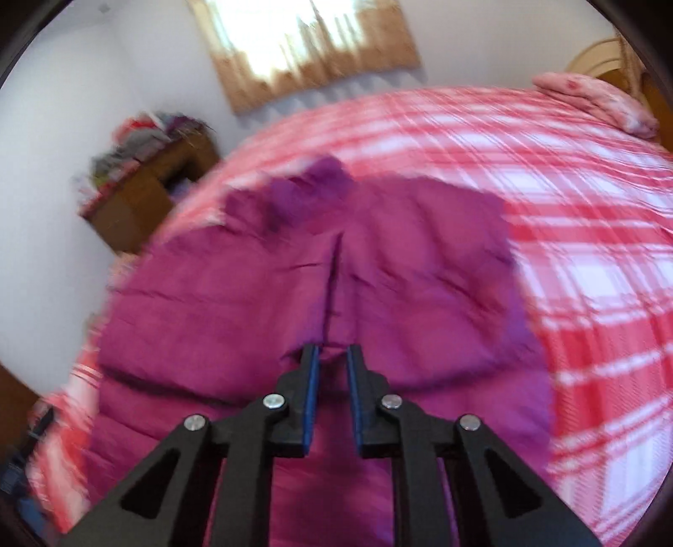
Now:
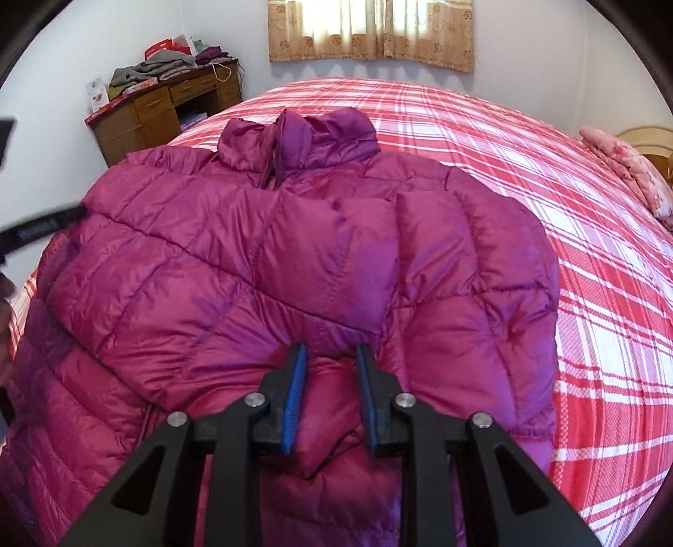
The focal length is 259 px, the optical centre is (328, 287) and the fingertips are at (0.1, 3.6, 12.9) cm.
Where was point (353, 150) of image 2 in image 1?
[331, 189]
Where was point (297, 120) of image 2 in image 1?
[281, 183]
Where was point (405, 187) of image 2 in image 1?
[377, 207]
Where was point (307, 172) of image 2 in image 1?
[297, 218]
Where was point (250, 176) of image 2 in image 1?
[257, 239]
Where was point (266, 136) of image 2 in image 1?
[261, 202]
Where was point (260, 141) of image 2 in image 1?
[256, 207]
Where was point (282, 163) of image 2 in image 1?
[278, 219]
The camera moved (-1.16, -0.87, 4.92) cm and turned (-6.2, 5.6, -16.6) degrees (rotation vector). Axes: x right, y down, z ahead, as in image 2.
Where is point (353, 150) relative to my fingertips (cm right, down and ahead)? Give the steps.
In image 1: (331, 189)
Lens distortion: too large to triangulate
Depth by eye ≈ 22.4 cm
Right of the camera ≈ 2.5 cm
Down from the camera ≈ -13.2 cm
Offset = (right, down, depth) - fingertips = (2.5, -13.2, 22.4) - (0.1, 3.6, 12.9) = (2.4, -16.8, 9.5) cm
Is that point where the fingertips would close? no
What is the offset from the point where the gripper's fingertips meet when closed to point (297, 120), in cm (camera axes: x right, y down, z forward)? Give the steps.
In image 1: (281, 183)
Lens distortion: too large to triangulate
Depth by eye ≈ 19.5 cm
Right of the camera ≈ -2.7 cm
Down from the camera ≈ -14.9 cm
Offset = (right, down, depth) - fingertips = (-2.7, -14.9, 19.5) - (0.1, 3.6, 12.9) = (-2.8, -18.5, 6.6) cm
Is that point where the fingertips would close? no
